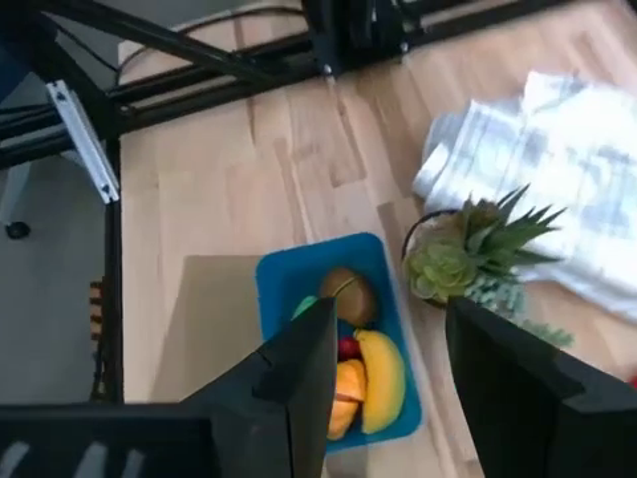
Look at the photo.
<question>What about the yellow banana at column 381, row 356, within 500 mm of the jaw tips?</question>
<answer>yes</answer>
